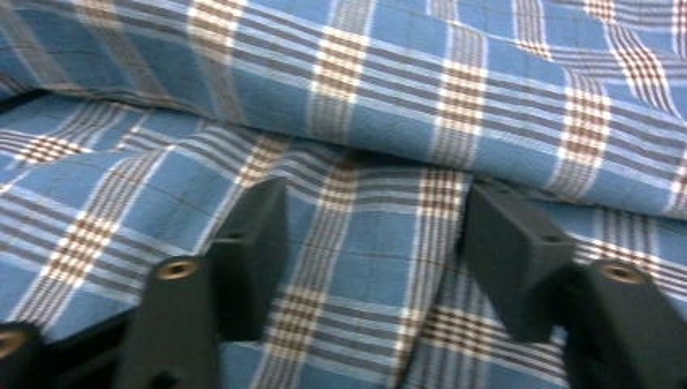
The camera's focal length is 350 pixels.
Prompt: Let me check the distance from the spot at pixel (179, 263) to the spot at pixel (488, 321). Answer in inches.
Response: Approximately 2.9 inches.

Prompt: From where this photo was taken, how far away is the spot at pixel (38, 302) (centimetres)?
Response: Close to 8.8 centimetres.

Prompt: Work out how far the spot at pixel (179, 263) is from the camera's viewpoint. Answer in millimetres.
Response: Roughly 66 millimetres.

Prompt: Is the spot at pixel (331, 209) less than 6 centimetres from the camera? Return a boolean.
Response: false

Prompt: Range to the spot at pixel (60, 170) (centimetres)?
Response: It's 10.8 centimetres away.

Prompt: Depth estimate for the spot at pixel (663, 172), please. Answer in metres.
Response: 0.111 metres or so.

